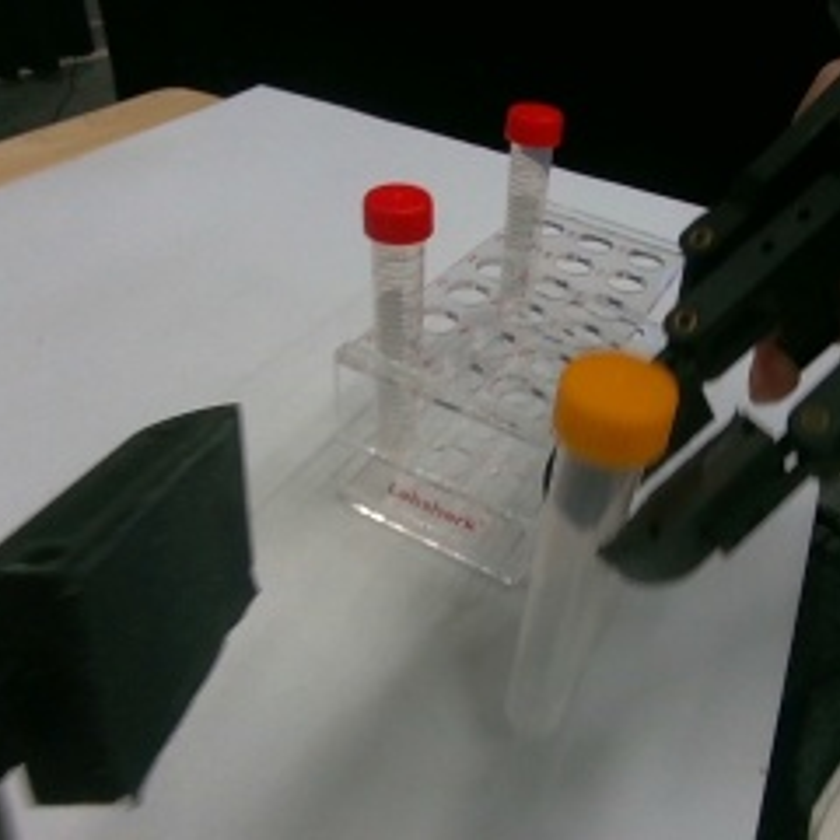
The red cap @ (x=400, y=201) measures 1.9cm across.
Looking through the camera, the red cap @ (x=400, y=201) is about 22.3cm away.
